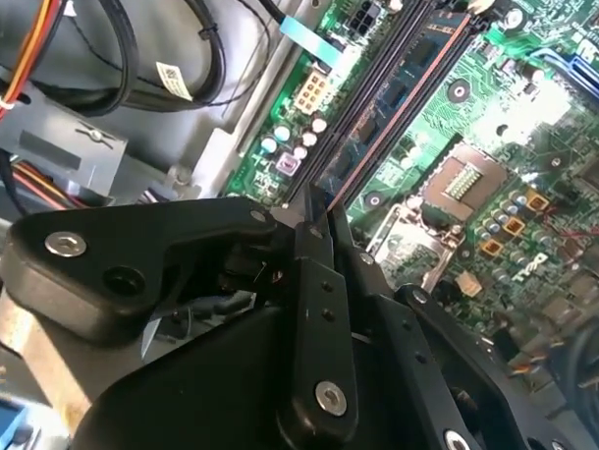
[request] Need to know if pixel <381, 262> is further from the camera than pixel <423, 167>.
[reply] Yes
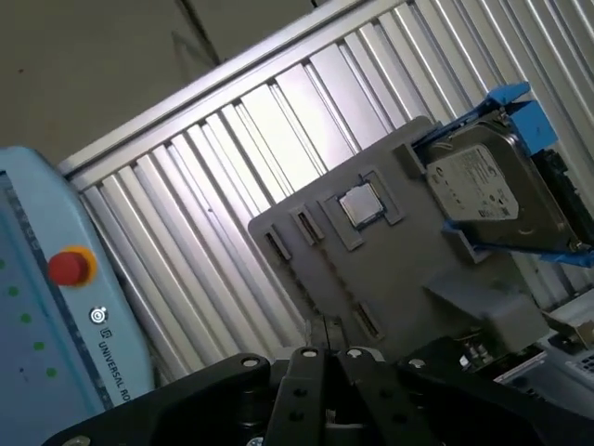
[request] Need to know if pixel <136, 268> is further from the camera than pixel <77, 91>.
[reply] No
